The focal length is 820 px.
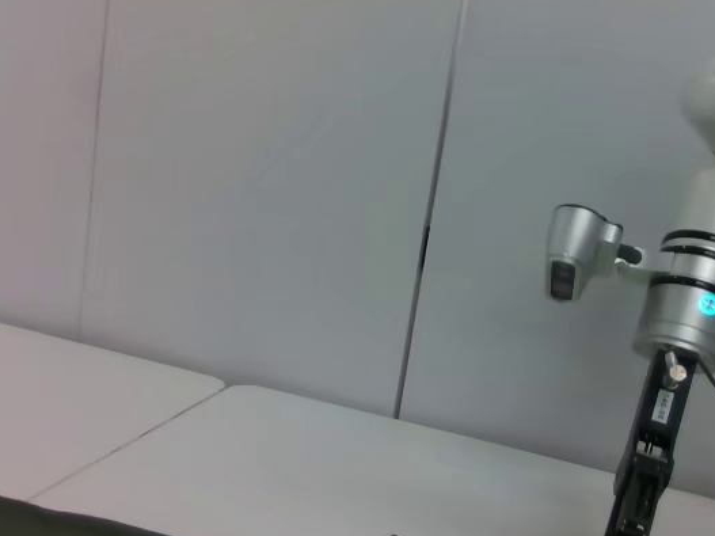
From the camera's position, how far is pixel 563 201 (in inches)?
31.23

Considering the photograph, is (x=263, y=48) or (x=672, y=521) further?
(x=263, y=48)

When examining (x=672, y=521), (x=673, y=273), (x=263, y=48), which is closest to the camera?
(x=673, y=273)

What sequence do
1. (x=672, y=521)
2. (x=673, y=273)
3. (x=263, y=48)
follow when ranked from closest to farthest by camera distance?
1. (x=673, y=273)
2. (x=672, y=521)
3. (x=263, y=48)

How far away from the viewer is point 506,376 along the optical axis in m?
0.833

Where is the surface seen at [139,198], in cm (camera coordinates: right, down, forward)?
(-24.1, -7.6, 92.1)

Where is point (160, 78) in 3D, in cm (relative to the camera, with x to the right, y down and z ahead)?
(-20.9, -20.3, 89.2)

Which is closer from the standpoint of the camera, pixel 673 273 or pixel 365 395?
pixel 673 273

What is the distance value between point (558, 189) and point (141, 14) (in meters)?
0.472

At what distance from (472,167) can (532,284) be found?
130 mm

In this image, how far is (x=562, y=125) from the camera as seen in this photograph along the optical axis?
30.81 inches

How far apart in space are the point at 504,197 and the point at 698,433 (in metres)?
0.293

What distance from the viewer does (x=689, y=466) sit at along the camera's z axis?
2.615 feet

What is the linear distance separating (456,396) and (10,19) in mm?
639

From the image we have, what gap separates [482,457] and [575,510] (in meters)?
0.112

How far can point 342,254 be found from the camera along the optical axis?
86.3 centimetres

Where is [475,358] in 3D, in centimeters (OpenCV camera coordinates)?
(12.0, 9.3, 84.0)

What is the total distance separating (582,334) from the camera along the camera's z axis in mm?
807

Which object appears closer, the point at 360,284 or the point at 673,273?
the point at 673,273

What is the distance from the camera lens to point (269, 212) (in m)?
0.880

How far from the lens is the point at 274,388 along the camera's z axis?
2.969ft

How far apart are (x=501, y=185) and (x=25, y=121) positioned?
1.767 feet

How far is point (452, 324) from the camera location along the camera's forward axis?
84.1 centimetres
